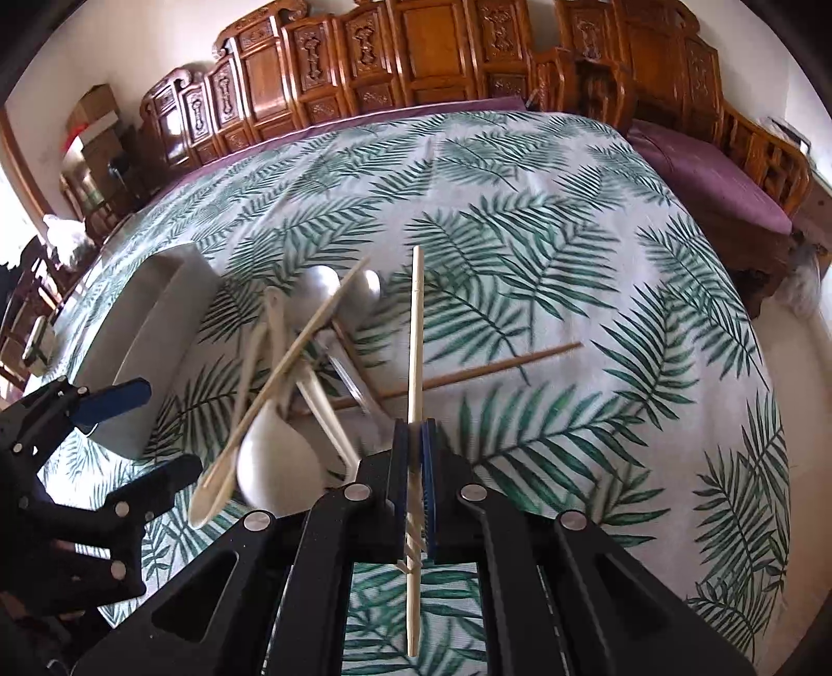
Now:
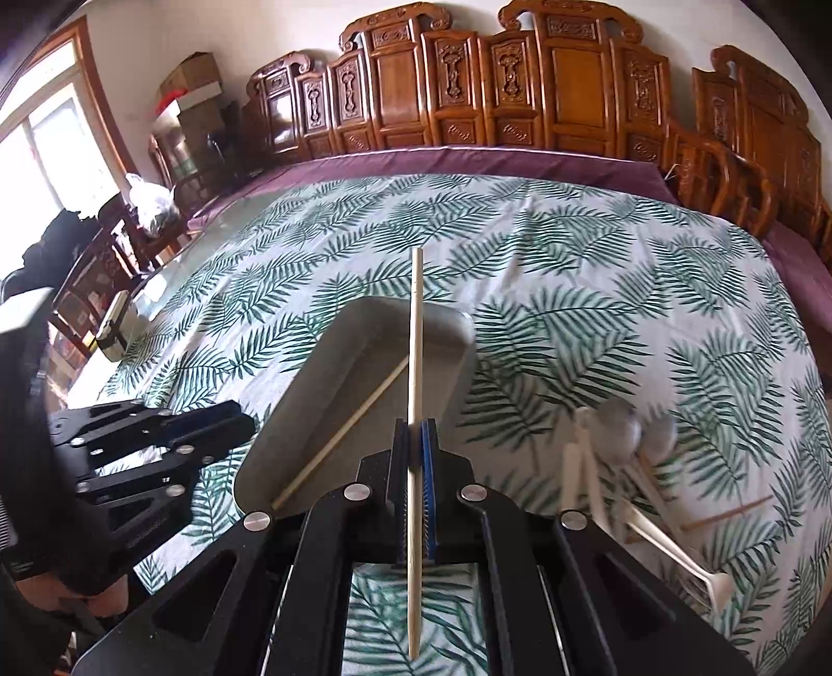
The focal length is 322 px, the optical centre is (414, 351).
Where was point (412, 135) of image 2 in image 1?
[283, 123]
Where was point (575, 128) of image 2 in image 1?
[432, 80]
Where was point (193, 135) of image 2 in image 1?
[97, 165]
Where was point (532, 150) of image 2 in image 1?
[393, 110]
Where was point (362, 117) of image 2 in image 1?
[238, 116]
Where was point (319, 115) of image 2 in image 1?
[202, 123]
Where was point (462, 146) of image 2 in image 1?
[327, 122]
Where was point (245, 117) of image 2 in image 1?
[141, 138]
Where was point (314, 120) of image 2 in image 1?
[199, 129]
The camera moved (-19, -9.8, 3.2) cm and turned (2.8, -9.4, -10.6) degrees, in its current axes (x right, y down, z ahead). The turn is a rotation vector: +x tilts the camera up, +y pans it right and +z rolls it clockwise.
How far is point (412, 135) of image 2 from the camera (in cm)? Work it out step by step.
Same point in image 1: (283, 123)
Lens distortion: too large to triangulate
Estimated depth ~ 110.9 cm
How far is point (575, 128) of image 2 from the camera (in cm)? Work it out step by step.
Same point in image 1: (432, 80)
Lens distortion: too large to triangulate
Estimated depth ~ 81.6 cm
